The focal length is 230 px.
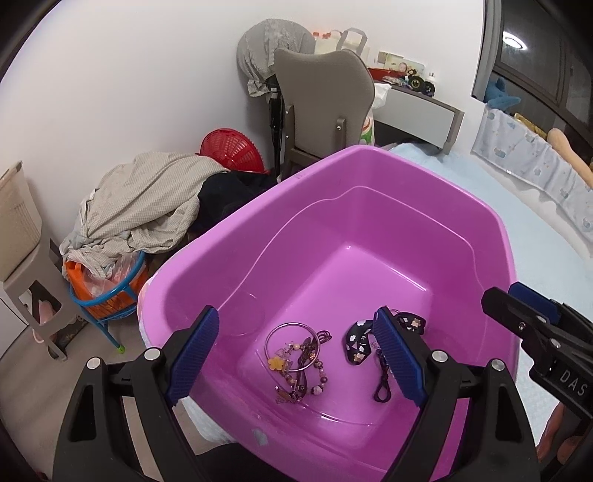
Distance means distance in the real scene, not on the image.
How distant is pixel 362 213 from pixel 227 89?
1.06 metres

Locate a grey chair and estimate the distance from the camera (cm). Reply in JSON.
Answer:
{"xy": [322, 96], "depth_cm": 69.8}

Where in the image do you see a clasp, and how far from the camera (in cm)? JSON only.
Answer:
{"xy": [358, 339], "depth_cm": 28.3}

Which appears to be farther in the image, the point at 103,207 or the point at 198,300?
the point at 103,207

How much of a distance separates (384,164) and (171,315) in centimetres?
32.3

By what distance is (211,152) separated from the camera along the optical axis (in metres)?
0.94

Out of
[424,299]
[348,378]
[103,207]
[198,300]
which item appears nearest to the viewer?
[198,300]

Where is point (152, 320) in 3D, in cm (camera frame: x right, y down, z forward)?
(-8.1, 4.1, 10.4)

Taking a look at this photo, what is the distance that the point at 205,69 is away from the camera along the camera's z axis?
2.544ft

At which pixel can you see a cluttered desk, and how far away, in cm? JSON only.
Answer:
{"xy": [415, 100], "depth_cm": 71.8}

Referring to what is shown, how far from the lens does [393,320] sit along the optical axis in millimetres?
96

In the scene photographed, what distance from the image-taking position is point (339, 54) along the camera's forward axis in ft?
1.66

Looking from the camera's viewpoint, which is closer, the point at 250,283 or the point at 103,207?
the point at 250,283

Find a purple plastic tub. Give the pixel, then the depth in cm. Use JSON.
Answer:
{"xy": [370, 207], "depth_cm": 35.4}

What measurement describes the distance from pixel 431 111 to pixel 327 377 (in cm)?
100.2

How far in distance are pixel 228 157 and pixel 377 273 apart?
32.37 inches

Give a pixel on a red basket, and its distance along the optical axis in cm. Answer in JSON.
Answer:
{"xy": [231, 150], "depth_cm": 90.1}

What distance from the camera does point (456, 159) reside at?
0.90m

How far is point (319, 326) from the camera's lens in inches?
11.87

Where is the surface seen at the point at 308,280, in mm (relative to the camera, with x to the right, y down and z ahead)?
(17, 50, 345)

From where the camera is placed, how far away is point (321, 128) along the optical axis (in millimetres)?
817

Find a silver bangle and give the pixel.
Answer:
(291, 346)

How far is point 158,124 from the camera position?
785 mm
